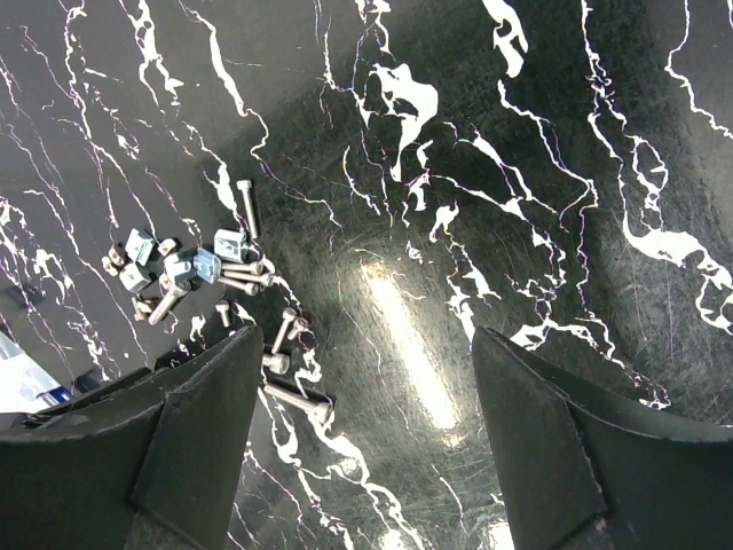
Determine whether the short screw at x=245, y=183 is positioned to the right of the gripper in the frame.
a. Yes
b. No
b.
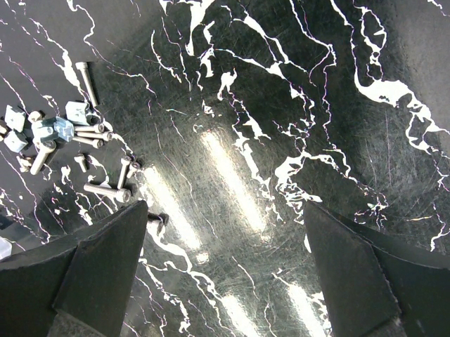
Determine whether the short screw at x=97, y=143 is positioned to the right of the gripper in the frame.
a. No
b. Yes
a.
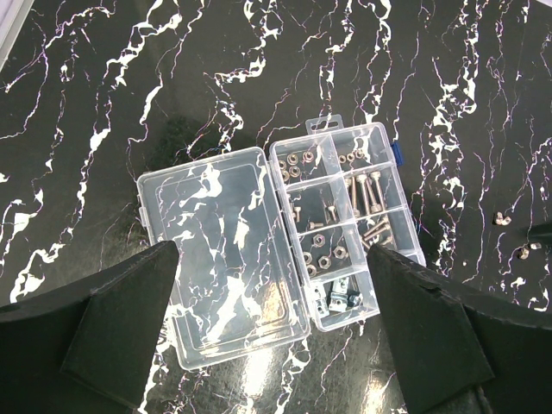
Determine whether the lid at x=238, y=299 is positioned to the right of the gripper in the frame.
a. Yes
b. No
b.
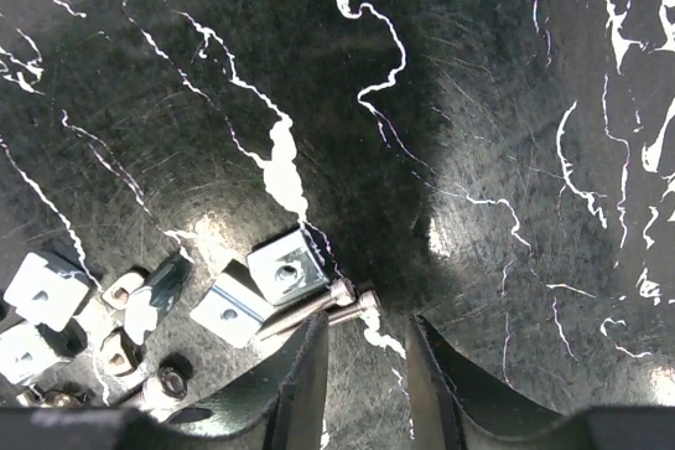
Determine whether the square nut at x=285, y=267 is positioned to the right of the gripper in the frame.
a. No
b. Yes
a.
